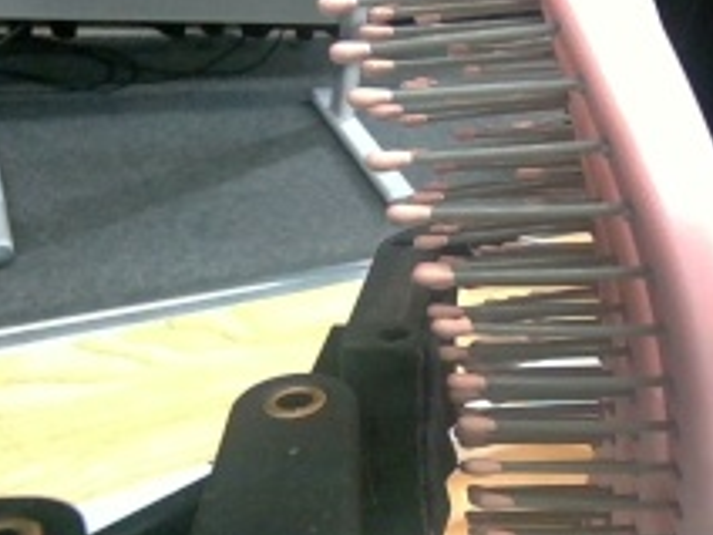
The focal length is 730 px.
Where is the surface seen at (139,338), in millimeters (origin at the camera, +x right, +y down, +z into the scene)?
(-93, 31, 344)

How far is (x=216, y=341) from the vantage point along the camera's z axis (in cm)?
34.6

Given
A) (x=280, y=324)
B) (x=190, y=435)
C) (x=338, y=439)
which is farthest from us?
(x=280, y=324)

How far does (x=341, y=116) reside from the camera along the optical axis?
5.659 feet

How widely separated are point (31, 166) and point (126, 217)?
0.232 meters

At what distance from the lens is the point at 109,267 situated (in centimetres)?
131.5

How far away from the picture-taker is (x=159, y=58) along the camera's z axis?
1926 mm

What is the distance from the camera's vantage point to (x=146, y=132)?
1656 mm

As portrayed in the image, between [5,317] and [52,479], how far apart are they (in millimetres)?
1010

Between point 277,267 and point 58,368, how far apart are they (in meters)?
1.041

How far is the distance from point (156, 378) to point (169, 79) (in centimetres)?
164.6

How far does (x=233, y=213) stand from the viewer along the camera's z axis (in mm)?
1472

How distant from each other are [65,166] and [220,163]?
11.22 inches

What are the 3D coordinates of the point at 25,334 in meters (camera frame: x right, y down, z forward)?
(-0.479, 0.100, 1.181)

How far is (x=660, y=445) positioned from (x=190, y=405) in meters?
0.261

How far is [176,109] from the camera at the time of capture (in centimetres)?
174.8

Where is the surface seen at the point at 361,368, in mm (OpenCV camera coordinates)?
(1, 11, 82)

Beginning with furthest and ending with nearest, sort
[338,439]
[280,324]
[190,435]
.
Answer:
[280,324] → [190,435] → [338,439]

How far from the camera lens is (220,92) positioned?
72.48 inches

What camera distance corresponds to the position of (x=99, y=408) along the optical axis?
30.9 centimetres

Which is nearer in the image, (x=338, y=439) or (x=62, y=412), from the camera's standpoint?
(x=338, y=439)
